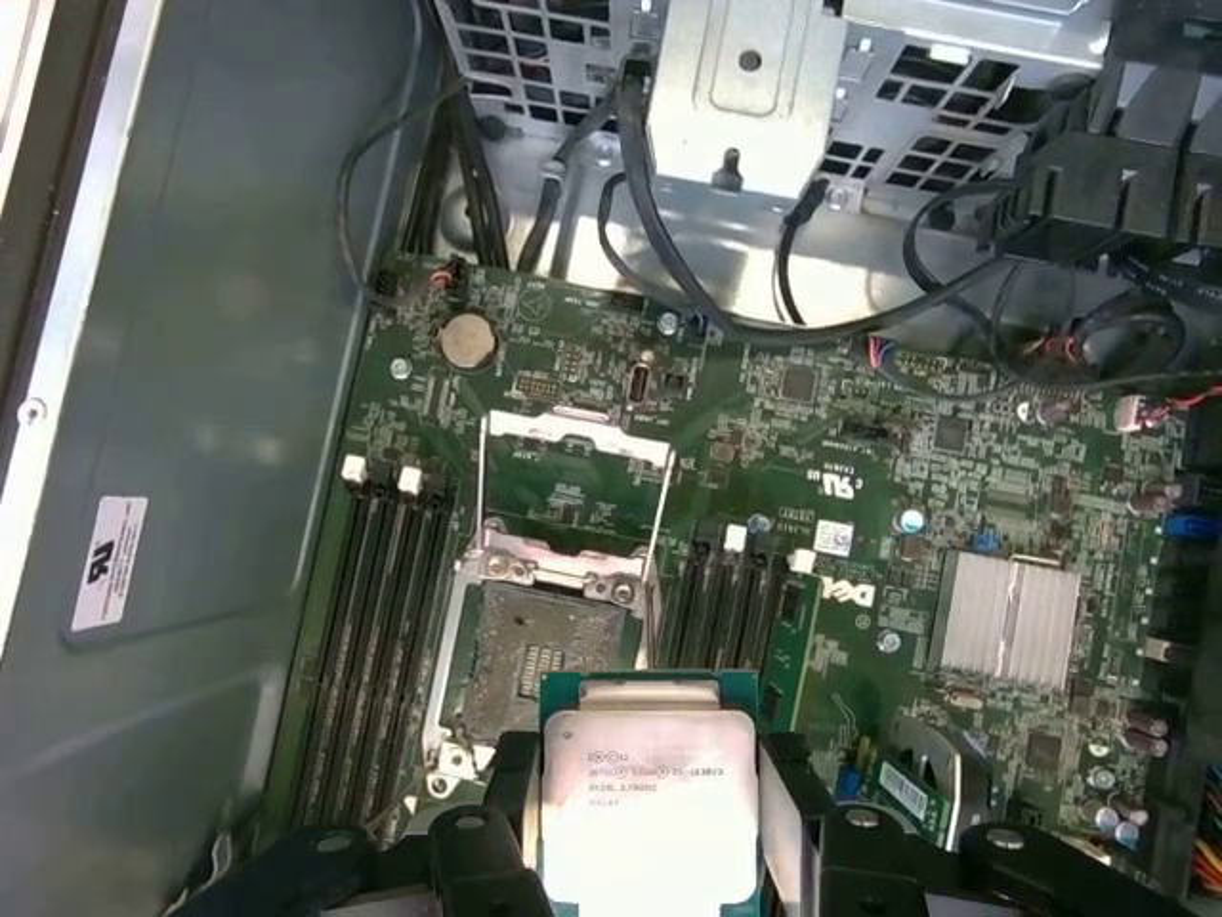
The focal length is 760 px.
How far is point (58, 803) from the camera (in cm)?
17.0
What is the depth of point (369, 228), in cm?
27.4
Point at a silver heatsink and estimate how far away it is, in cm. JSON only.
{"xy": [1007, 612], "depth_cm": 26.1}
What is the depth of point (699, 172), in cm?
20.2
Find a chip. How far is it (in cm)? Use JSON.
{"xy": [799, 383], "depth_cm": 27.9}
